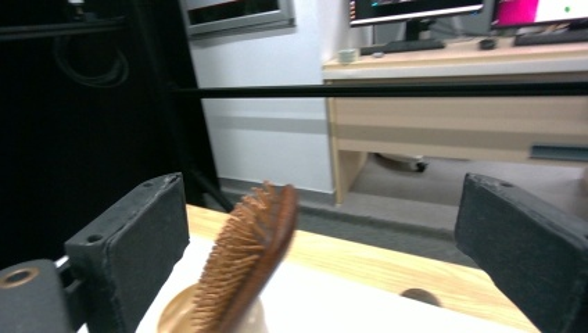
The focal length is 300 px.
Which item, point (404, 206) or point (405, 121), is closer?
point (405, 121)

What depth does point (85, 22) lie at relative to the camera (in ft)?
3.896

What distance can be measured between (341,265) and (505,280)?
1.264ft

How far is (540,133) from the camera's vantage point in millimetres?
1093

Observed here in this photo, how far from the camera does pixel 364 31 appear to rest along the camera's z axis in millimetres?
1793

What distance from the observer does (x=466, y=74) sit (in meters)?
1.048

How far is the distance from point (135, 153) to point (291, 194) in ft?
4.918

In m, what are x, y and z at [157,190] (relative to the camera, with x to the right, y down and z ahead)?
(-0.037, 0.007, 0.081)

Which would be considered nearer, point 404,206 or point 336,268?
point 336,268

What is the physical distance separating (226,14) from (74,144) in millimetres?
880

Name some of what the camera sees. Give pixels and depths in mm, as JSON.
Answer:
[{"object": "brush", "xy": [250, 264], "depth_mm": 184}]

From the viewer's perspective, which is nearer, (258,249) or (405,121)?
(258,249)

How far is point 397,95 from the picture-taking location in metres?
0.947

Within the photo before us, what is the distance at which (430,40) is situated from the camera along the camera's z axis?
1.433m

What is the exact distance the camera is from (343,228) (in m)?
1.469

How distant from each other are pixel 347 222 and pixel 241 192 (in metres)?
0.698

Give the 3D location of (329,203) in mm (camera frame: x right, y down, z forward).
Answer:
(196, 201, 1636)

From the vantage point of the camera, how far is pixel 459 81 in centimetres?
107.0
